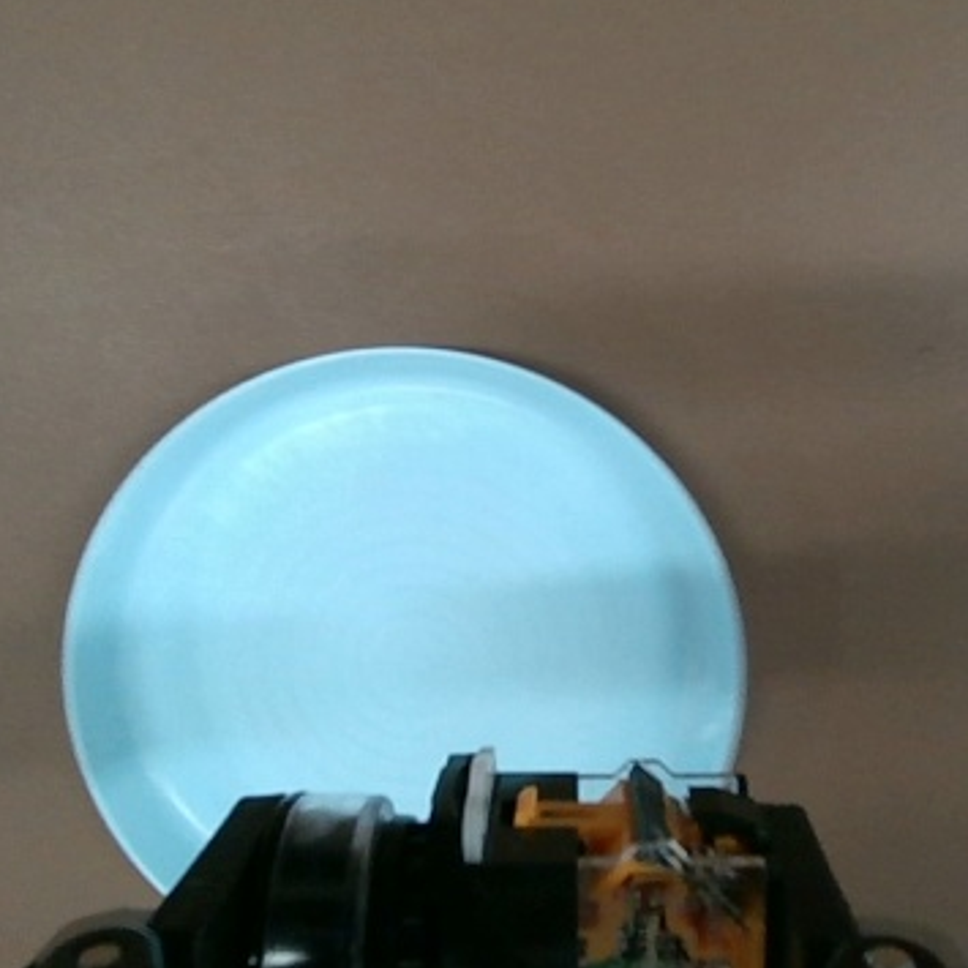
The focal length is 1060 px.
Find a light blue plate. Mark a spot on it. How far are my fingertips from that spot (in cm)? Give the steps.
Where the fingertips would meet: at (520, 880), depth: about 16.4 cm
Light blue plate: at (388, 563), depth: about 29.8 cm
Forward = object depth - fingertip depth = 29.8 - 16.4 = 13.4 cm
Right of the fingertips: about -4.5 cm
Down from the fingertips: about -3.9 cm
Straight-line distance = sqrt(forward^2 + right^2 + down^2) = sqrt(13.4^2 + (-4.5)^2 + (-3.9)^2) = 14.7 cm
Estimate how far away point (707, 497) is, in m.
0.308
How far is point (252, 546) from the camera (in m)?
0.296
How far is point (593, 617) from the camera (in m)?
0.303
